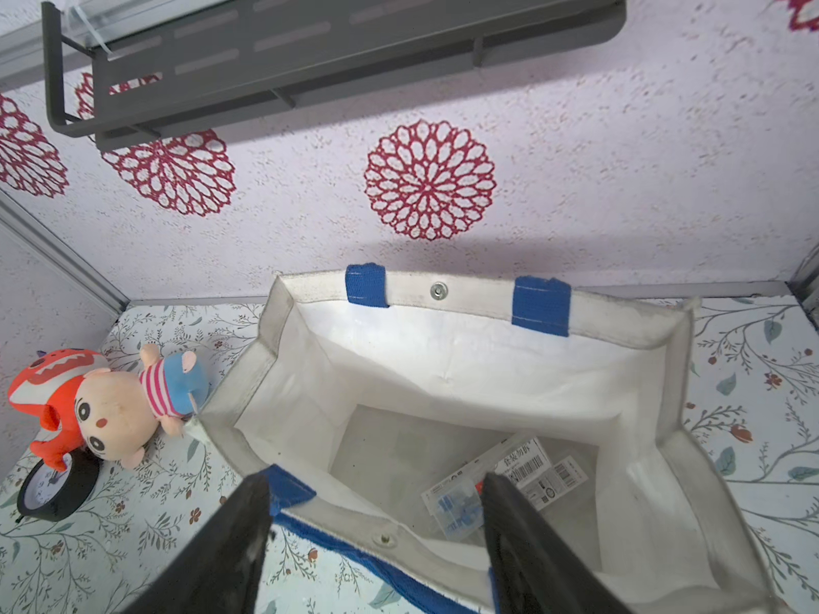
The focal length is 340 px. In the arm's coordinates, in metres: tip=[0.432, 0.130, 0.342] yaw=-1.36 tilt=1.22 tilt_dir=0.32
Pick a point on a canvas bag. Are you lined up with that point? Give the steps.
Canvas bag: pixel (388, 369)
Where the gripper would land, going straight down: (436, 557)
Error right in the picture ≈ -0.043 m
Error up in the picture ≈ 0.157 m
Picture right, in the arm's axes = (cos(yaw), sin(yaw)) = (cos(-1.36), sin(-1.36)) = (0.209, -0.978)
Picture up, in the arm's axes = (-sin(yaw), cos(yaw)) = (0.978, 0.209)
Move = error right × picture right + error up × picture up = -0.043 × (0.209, -0.978) + 0.157 × (0.978, 0.209) = (0.145, 0.075) m
New position = tip + move = (0.432, 0.130) + (0.145, 0.075) = (0.577, 0.205) m
Distance to move = √(0.145² + 0.075²) = 0.163 m
Lined up (within 0.02 m)? 0.163 ≥ 0.02, so no
